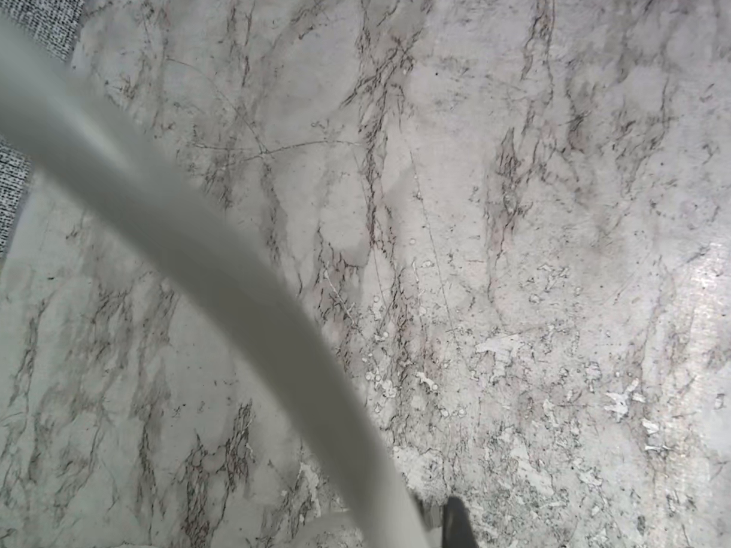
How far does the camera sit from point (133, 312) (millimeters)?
Approximately 405mm.
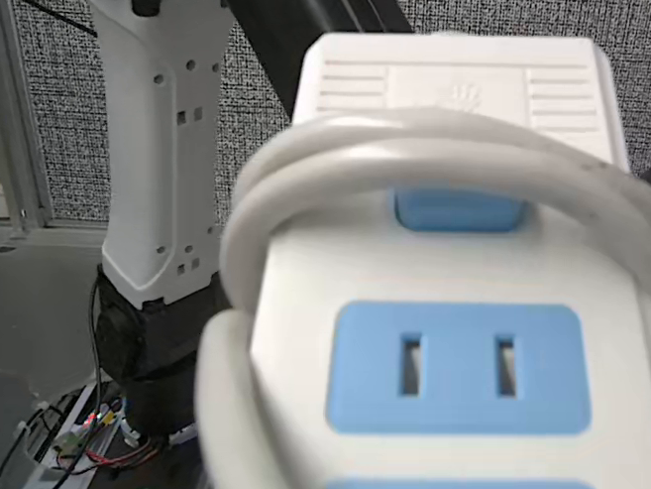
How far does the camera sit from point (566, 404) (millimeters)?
Approximately 80mm.
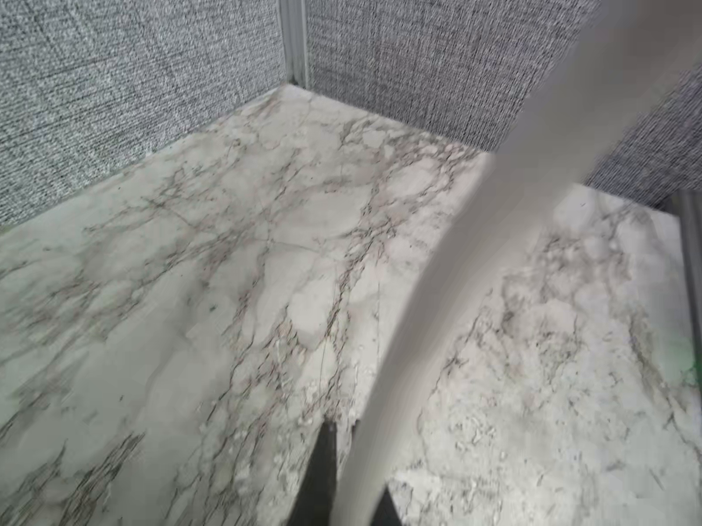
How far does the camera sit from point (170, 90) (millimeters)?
Approximately 455mm.
